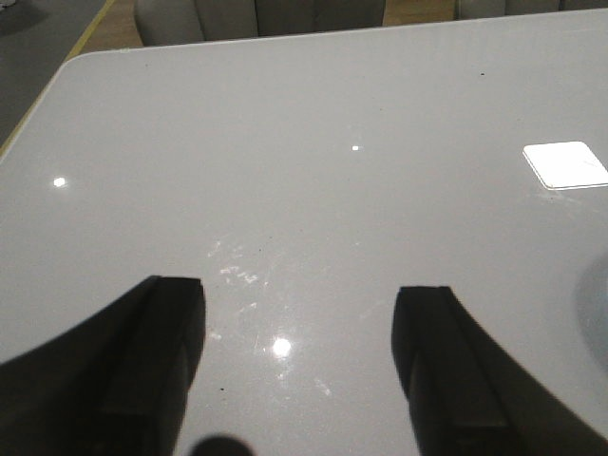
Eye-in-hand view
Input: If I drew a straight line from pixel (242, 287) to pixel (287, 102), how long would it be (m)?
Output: 0.315 m
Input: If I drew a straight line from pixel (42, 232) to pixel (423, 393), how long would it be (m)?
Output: 0.490 m
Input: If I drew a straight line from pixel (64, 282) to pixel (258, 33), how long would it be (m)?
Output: 0.780 m
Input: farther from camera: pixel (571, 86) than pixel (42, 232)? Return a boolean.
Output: true
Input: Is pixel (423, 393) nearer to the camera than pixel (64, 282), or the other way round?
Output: pixel (423, 393)
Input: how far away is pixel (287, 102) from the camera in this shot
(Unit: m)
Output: 0.640 m
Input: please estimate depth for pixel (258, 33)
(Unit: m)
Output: 1.050 m
